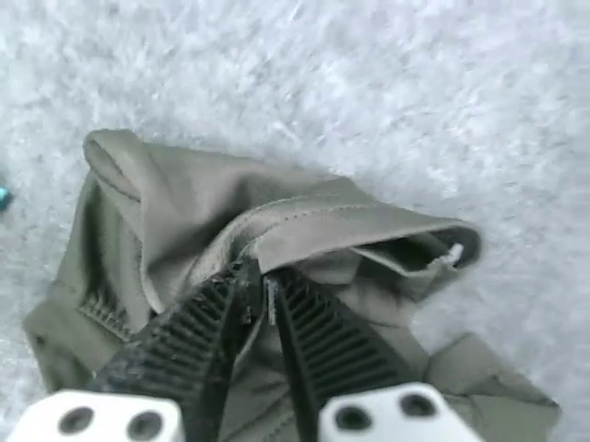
[request] From the camera, how far is pixel (13, 65)? Measure in centimeters. Digits only.
[reply] 14.3
[request] Compute the depth of pixel (508, 48) in camera coordinates. Measure in centimeters. Digits only.
[reply] 14.0
[request] Let me know the depth of pixel (358, 92). Measure in centimeters. Digits only.
[reply] 14.0
[request] Could you tell me how far apart pixel (13, 65) and pixel (486, 386) really are? Measure in centimeters. Digits only.
[reply] 20.2
